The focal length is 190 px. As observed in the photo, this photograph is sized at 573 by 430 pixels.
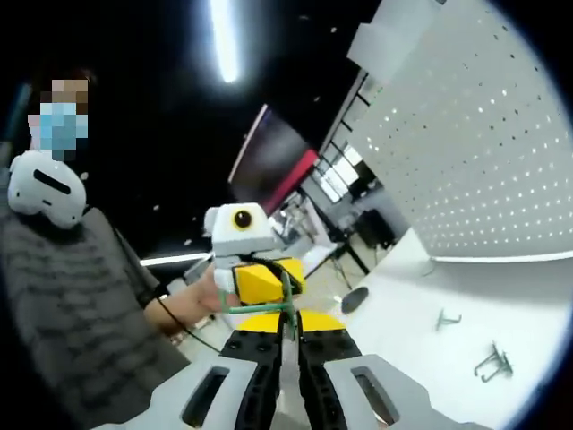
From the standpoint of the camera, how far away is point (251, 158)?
0.876 meters

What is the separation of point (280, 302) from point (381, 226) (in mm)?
2706

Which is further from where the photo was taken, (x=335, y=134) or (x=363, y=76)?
(x=335, y=134)

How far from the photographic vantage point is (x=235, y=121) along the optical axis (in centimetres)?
248.3

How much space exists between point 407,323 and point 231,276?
13.67 inches

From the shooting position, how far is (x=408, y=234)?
0.610m

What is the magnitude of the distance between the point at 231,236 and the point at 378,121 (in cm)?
31.3

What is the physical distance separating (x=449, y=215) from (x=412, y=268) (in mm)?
219

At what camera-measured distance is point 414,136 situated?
0.241m

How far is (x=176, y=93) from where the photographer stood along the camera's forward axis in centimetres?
147.7

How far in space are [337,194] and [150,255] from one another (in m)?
5.505

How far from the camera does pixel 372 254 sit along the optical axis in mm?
2589

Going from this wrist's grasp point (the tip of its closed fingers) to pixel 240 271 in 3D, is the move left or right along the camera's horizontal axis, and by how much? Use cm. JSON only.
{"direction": "left", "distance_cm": 4.7}

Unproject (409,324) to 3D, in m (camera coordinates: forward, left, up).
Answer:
(0.276, -0.234, -0.202)

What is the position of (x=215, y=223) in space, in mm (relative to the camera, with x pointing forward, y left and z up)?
(219, 91, -2)

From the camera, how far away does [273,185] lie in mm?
864

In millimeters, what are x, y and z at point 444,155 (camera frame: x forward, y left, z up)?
(209, -241, 103)

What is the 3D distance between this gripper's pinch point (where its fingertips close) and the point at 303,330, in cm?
4.8

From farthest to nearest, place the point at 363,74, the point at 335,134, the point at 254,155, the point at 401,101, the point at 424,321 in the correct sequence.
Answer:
the point at 335,134 → the point at 363,74 → the point at 254,155 → the point at 424,321 → the point at 401,101

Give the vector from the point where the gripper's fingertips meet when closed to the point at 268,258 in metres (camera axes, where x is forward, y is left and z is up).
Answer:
(0.072, 0.035, 0.016)

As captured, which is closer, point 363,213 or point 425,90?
point 425,90

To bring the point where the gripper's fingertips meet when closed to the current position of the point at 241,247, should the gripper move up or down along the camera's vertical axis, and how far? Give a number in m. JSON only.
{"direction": "up", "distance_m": 0.025}

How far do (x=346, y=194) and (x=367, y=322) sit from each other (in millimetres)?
5028

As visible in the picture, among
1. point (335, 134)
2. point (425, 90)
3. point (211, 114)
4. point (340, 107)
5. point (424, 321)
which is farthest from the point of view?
point (335, 134)

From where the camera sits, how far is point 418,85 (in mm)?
167

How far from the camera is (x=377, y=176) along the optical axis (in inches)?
15.51
